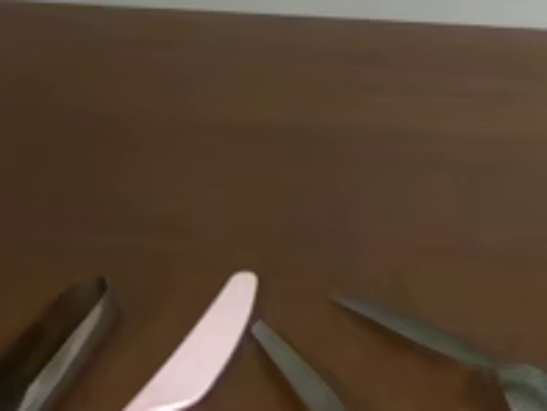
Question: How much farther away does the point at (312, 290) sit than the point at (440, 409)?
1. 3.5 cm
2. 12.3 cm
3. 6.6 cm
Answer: 3

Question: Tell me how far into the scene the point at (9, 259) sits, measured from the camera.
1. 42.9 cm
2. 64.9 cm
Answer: 1

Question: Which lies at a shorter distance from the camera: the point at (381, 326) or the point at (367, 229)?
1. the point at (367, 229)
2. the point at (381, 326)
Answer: 2

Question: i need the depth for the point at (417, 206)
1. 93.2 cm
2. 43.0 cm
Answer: 2

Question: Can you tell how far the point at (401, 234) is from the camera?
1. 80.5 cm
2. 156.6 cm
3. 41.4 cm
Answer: 3

